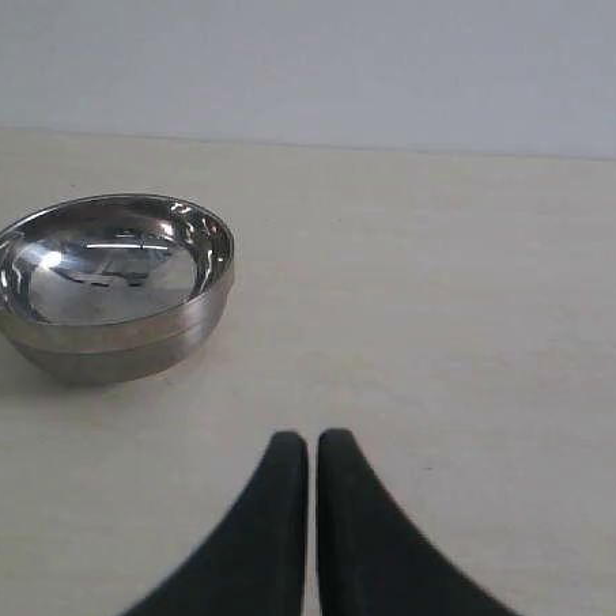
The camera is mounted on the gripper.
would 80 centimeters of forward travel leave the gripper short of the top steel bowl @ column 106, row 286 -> no
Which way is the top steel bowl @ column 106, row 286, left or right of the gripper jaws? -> Left!
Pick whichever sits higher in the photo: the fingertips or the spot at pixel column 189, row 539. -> The fingertips
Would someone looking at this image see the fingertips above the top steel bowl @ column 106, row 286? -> No
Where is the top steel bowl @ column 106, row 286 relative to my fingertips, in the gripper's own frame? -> 13.2 centimeters to the left; 7.2 centimeters down; 30.9 centimeters forward
